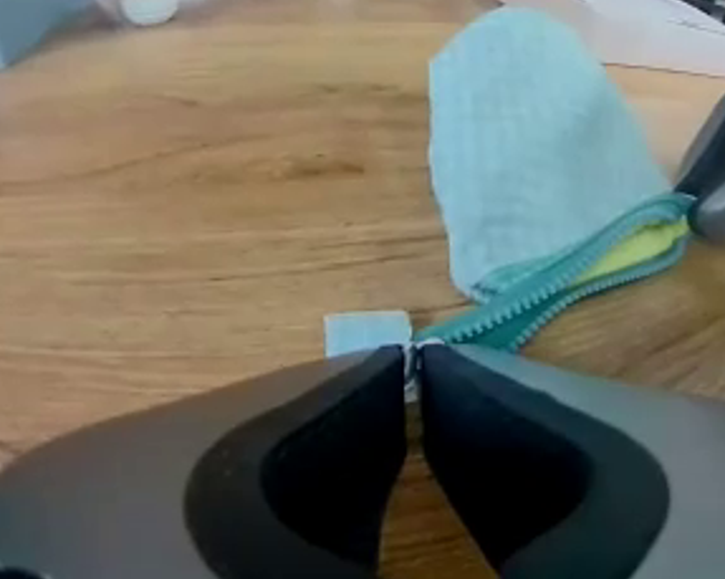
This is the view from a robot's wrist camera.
Point to the parted zipper. Answer: (607, 269)
Tell me how far into the scene the spot at pixel (142, 163) sits, measured from the camera. A rough figure will do. Answer: The camera's distance to the spot at pixel (142, 163) comes out to 19 centimeters.
